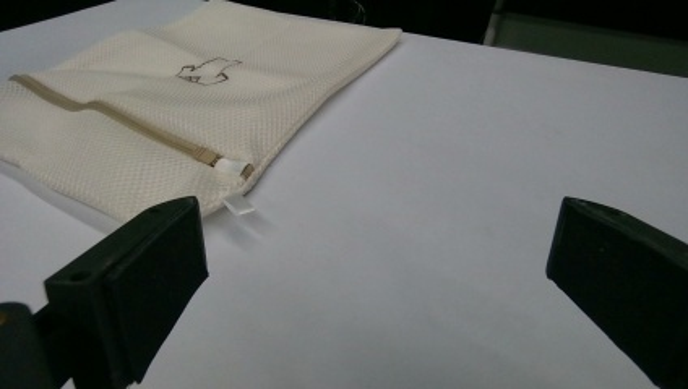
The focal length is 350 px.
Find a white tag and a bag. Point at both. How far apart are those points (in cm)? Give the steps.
White tag: at (237, 205), depth ≈ 20.8 cm
Bag: at (164, 122), depth ≈ 26.1 cm
Offset in the image plane ≈ 9.3 cm
Depth offset = 26.1 - 20.8 = 5.3 cm
Distance = sqrt(offset in the image plane^2 + depth offset^2) = sqrt(9.3^2 + 5.3^2) = 10.7 cm
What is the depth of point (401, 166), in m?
0.254
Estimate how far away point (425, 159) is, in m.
0.259
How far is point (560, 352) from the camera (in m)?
0.160
